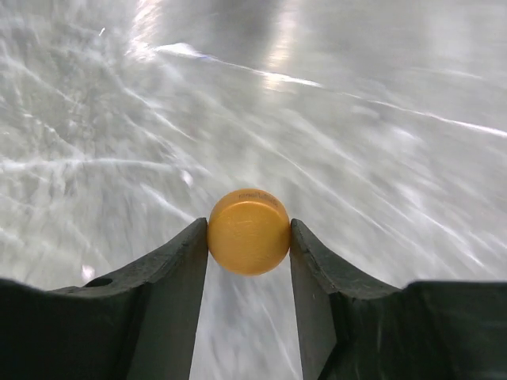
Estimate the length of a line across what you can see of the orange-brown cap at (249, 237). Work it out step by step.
Physical span ≈ 4.1 cm
Opposite edges: (249, 188), (249, 275)
Span in the image = 275 - 188 = 87 px
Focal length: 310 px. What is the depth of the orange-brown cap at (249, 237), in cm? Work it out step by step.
Distance from the camera = focal length * physical span / span in the image = 310 * 4.1 / 87 = 14.6 cm
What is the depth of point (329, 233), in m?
0.255
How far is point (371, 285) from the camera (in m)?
0.072
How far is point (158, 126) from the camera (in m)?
0.218
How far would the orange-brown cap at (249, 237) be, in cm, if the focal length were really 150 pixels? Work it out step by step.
Distance from the camera = focal length * physical span / span in the image = 150 * 4.1 / 87 = 7.1 cm
